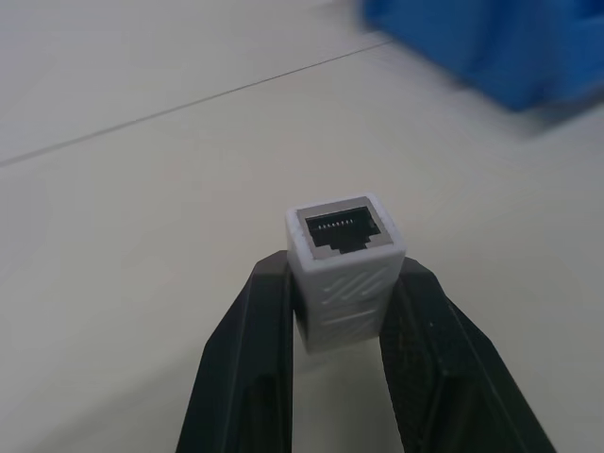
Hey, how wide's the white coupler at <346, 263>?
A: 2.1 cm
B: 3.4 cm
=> A
